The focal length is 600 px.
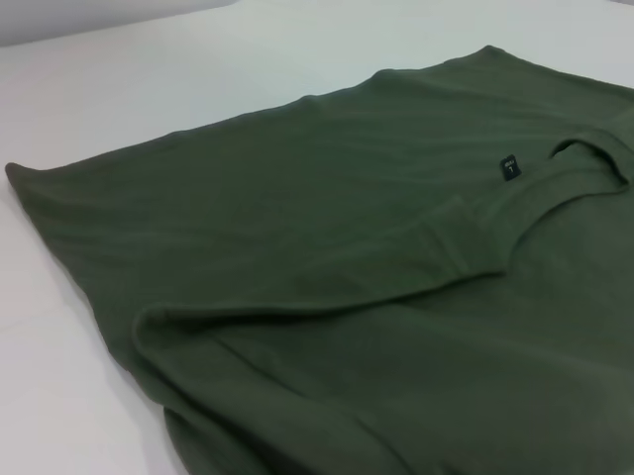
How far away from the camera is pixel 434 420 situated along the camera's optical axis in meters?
0.261

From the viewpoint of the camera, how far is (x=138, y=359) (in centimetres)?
29.8

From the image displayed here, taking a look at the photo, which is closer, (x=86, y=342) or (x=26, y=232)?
(x=86, y=342)

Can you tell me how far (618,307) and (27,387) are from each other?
30.0 centimetres

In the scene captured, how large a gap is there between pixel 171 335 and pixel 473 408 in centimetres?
15.2

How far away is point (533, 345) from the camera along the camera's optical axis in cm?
29.7

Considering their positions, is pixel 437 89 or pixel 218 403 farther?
pixel 437 89

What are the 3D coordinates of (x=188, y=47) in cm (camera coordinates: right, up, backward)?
(-15.0, 23.9, -74.8)

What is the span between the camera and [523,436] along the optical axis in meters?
0.253

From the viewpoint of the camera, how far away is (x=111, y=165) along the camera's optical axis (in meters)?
0.479

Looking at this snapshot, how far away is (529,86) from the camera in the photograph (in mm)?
585

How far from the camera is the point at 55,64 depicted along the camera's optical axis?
710mm

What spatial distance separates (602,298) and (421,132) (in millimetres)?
229

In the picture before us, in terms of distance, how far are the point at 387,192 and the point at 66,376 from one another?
0.238m

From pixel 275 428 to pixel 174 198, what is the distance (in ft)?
0.729

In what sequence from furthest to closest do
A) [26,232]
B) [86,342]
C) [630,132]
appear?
[630,132]
[26,232]
[86,342]

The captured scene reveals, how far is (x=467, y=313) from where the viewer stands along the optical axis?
32.1cm

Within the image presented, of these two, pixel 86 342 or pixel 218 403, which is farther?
pixel 86 342

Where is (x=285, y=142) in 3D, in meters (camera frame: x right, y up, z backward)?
(-0.021, 0.083, -0.502)

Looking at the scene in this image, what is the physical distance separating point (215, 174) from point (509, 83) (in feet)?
1.033

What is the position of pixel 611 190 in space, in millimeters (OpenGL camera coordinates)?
(205, 35, -416)

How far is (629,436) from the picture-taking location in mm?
253

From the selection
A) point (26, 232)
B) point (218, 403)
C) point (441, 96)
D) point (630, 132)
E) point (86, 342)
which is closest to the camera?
point (218, 403)
